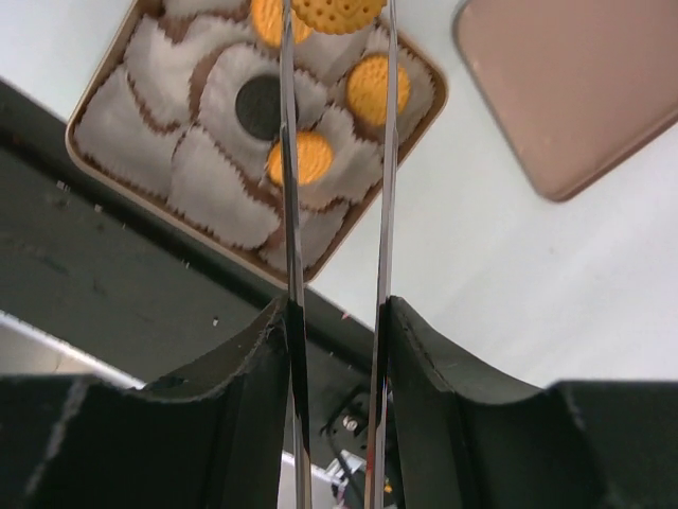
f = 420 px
Given the spot at (70, 54) and the spot at (247, 354), return the one farther from the camera. Use a full sentence. Looking at the spot at (70, 54) and the spot at (247, 354), the one further back is the spot at (70, 54).
Given the spot at (230, 105) and the spot at (275, 331), return the one farther from the camera. Use a full sentence. Looking at the spot at (230, 105) and the spot at (275, 331), the one further back is the spot at (230, 105).
Given the spot at (131, 25) and the spot at (237, 68), return the one farther from the camera. Use a full sentence. Looking at the spot at (131, 25) and the spot at (237, 68), the one further back is the spot at (237, 68).
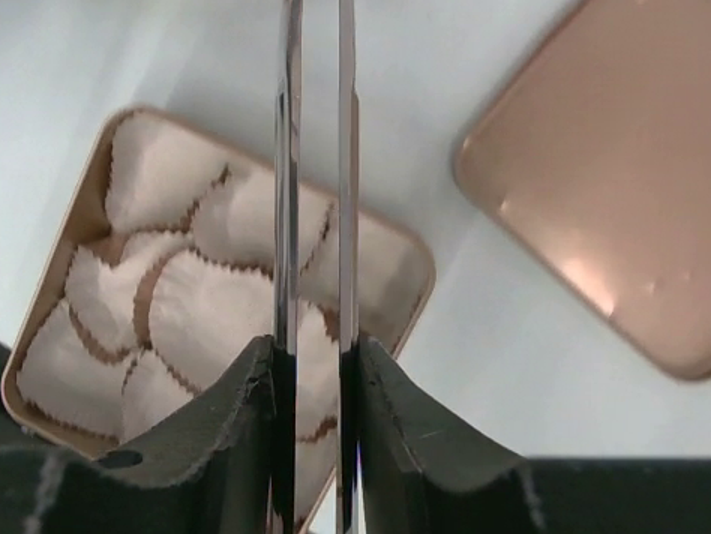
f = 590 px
Given the spot at (276, 408) and the spot at (420, 201), return the one farther from the camera. Use a full sentence. Looking at the spot at (276, 408) and the spot at (420, 201), the one further back is the spot at (420, 201).
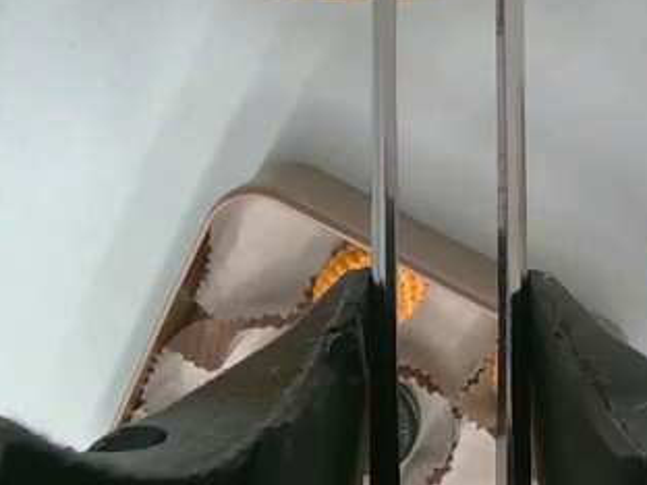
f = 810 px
Given the spot at (600, 452) and the spot at (332, 394), return the one farther from the camera. Use a full sentence. Looking at the spot at (600, 452) and the spot at (332, 394), the one further back is the spot at (332, 394).
